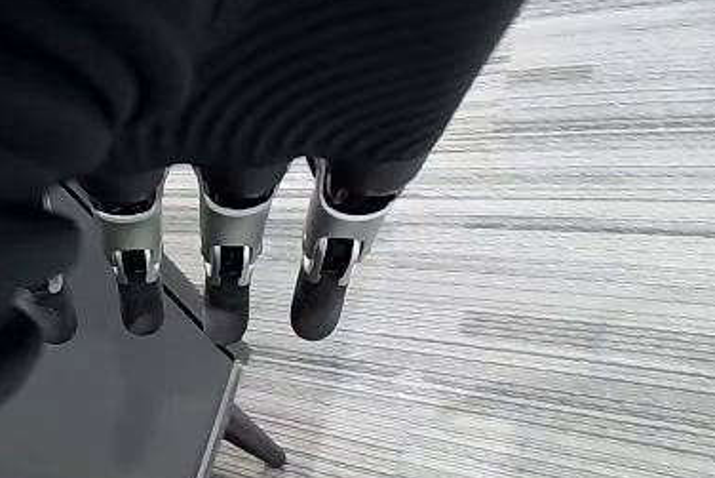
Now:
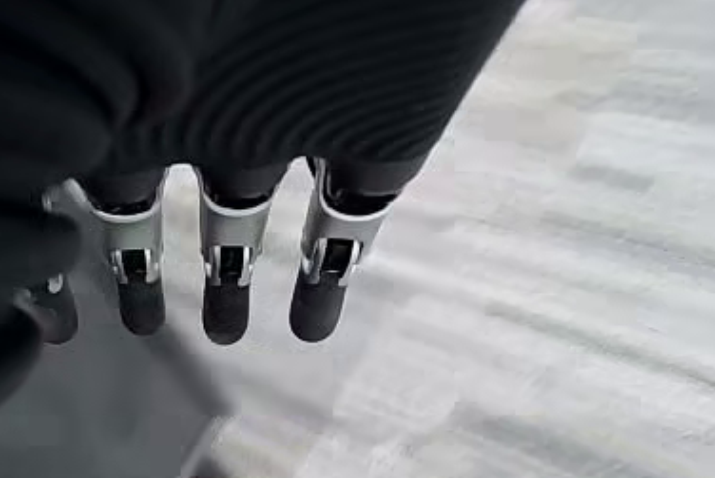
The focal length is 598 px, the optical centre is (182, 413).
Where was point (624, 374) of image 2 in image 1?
[625, 244]
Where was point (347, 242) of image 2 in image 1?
on the gripper
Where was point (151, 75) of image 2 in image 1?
on the gripper
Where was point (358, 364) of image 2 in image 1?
[364, 304]
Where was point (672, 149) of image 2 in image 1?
[614, 26]
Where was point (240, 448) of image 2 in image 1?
[266, 411]
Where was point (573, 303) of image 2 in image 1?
[557, 192]
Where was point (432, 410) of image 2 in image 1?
[447, 327]
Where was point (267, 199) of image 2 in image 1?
on the gripper
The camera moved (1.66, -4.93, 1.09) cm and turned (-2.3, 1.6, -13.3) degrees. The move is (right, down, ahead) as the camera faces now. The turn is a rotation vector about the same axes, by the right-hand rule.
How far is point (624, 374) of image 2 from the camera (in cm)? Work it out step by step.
Match in image 1: (625, 244)
Lens distortion: small
Corrected for the turn = (625, 244) rotated by (2.3, -1.6, 13.3) degrees = (633, 326)
Parallax in y = 326 − 374 = -48 px
Pixels from centre = 326 − 413 = -87 px
Depth = (focal length × move down − pixels from centre × move ahead) / parallax = (598 × (-4.93) − (-87) × 1.09) / (-48) = (-2948.14 − (-94.83)) / (-48) = -2853.31 / (-48) = 59.4 cm
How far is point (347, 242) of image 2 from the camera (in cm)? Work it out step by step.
Match in image 1: it moves with the camera, so can't triangulate
Estimated depth ≈ 14.4 cm
